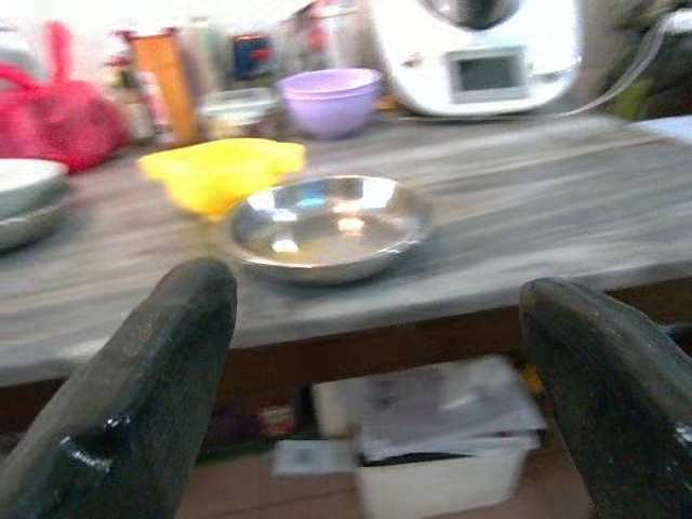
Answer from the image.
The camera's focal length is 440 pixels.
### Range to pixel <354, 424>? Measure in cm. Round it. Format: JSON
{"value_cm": 76}

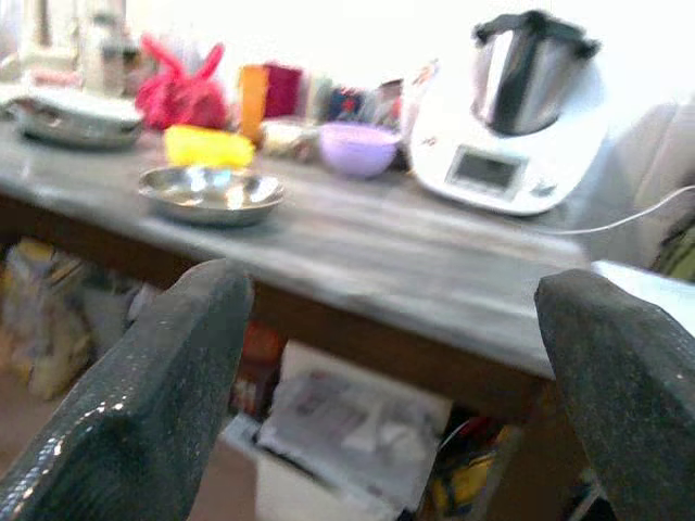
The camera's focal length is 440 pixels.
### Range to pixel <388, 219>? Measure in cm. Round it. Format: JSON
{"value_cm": 59}

